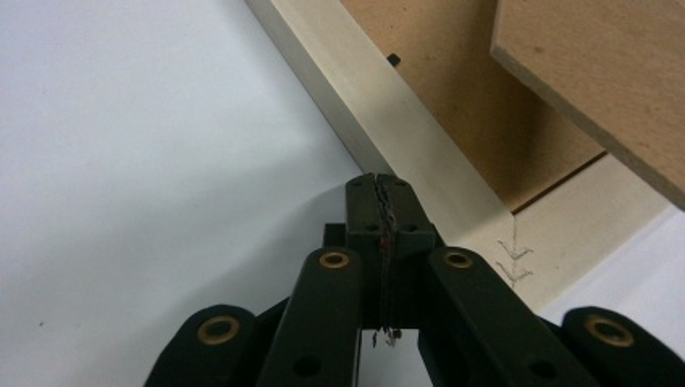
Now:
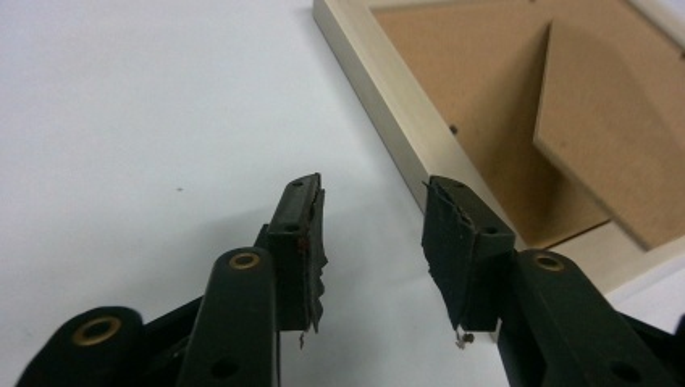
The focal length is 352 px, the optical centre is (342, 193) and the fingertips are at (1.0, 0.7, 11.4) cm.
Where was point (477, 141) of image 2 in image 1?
[427, 71]
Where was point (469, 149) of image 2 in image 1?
[416, 83]
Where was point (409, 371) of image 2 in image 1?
out of view
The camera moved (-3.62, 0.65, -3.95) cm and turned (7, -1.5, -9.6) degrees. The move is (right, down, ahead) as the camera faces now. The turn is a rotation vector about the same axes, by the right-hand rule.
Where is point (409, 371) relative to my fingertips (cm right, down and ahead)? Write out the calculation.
Match in image 1: out of view, so can't triangulate
Depth by eye ~ 12.6 cm
Right of the camera = (x - centre x) * depth / focal length = (409 - 342) * 12.6 / 352 = 2.4 cm
Down from the camera = (y - centre y) * depth / focal length = (371 - 193) * 12.6 / 352 = 6.4 cm
Offset = (right, down, depth) - fingertips = (2.4, 6.4, 12.6) - (1.0, 0.7, 11.4) = (1.4, 5.7, 1.2) cm
Between the fingers? no
